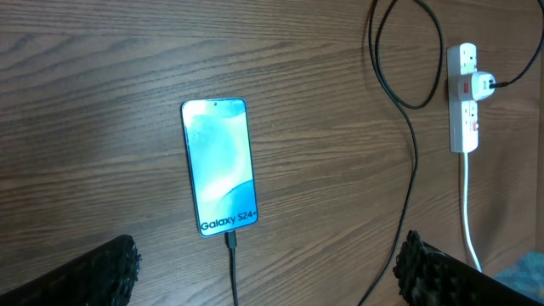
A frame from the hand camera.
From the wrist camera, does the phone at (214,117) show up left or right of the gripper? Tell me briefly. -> Confirmed: left.
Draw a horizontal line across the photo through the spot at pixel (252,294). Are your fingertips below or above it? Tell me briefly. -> The fingertips appear above the spot at pixel (252,294) in the photo.
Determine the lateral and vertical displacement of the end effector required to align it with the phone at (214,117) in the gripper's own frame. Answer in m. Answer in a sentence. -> It's 0.066 metres to the left and 0.030 metres down in the gripper's frame.
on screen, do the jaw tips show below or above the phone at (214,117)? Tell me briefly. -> The jaw tips appear below the phone at (214,117) in the 2D image.
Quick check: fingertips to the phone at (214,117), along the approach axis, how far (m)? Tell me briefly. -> Roughly 0.231 metres.
